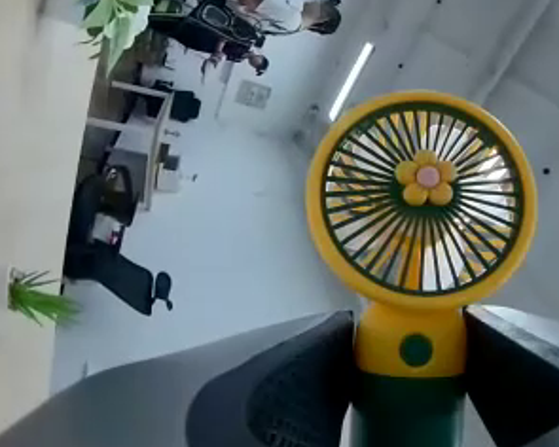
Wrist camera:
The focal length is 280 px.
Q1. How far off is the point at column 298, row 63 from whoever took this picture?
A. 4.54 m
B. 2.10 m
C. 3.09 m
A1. A. 4.54 m

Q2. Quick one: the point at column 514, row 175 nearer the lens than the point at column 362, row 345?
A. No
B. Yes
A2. B. Yes

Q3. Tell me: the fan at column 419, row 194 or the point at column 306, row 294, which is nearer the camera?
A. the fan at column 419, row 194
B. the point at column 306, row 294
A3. A. the fan at column 419, row 194

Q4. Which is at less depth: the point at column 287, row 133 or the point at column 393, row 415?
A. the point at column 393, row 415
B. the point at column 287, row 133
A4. A. the point at column 393, row 415

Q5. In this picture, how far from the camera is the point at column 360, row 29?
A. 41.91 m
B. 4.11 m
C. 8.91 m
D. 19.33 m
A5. B. 4.11 m

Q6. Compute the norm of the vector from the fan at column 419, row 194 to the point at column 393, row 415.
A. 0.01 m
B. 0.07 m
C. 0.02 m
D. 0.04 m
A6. B. 0.07 m

